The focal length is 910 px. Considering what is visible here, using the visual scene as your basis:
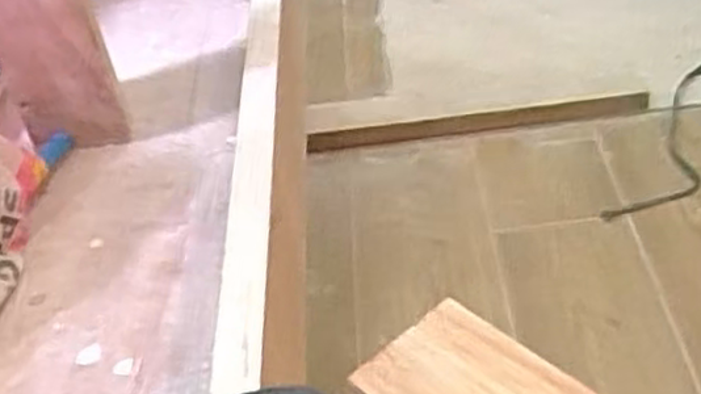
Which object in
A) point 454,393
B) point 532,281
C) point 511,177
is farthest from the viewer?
point 511,177

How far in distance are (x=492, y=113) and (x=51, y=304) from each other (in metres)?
0.924

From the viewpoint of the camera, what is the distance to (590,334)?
1213mm

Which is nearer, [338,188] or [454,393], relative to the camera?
[454,393]

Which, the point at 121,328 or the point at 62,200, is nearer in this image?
the point at 121,328

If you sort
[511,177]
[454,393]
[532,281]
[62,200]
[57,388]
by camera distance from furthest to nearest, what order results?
1. [511,177]
2. [532,281]
3. [62,200]
4. [57,388]
5. [454,393]

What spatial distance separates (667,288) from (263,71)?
0.656 meters

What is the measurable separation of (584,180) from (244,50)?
0.637m

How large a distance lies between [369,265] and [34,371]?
63.1 cm

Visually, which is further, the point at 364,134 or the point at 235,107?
the point at 364,134

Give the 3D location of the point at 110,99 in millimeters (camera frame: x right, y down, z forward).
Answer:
(-242, -99, 944)

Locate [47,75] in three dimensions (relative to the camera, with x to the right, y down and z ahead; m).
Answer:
(-0.299, -0.120, 0.925)

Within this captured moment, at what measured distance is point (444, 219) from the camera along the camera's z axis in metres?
1.370

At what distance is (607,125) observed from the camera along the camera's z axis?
61.01 inches

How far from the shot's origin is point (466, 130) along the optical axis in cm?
155.2

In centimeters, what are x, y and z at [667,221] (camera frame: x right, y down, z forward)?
(48.4, 3.7, 136.5)

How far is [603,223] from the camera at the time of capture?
1.375m

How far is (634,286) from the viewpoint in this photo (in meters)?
1.268

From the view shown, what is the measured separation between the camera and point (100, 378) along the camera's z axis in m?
0.722

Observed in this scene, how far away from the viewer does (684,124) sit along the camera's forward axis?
1.521 metres

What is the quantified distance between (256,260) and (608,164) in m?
0.914

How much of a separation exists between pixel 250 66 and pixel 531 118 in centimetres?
71.2

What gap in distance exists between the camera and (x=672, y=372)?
113.8cm
